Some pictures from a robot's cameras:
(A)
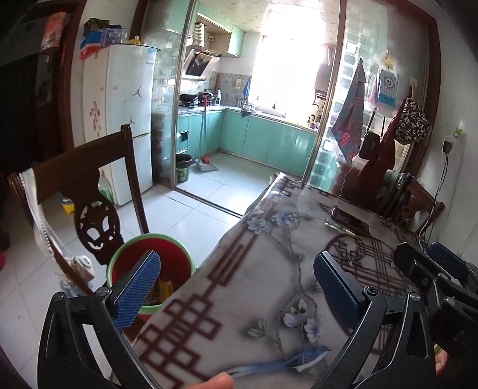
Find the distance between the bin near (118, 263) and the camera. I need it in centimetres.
42 cm
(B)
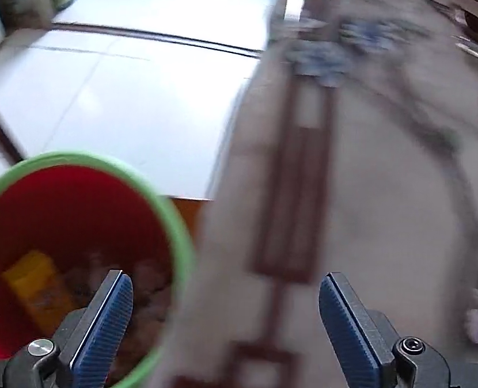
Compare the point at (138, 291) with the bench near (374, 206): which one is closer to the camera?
the bench near (374, 206)
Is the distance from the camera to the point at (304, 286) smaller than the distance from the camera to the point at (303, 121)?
yep
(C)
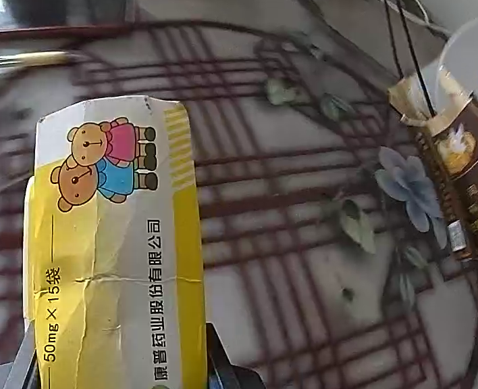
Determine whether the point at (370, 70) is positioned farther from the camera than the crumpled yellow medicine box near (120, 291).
yep
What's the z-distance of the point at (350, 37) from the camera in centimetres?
46 cm
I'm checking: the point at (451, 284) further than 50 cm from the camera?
nope
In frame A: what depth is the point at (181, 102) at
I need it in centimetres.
223 cm
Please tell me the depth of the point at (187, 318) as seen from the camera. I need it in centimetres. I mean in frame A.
26 cm
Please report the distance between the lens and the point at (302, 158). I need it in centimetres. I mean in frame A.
257 cm
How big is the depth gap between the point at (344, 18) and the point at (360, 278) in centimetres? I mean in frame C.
21 cm
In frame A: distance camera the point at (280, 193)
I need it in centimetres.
66 cm
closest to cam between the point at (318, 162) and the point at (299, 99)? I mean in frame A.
the point at (318, 162)
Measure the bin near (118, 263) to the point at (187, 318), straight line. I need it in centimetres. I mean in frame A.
30 cm
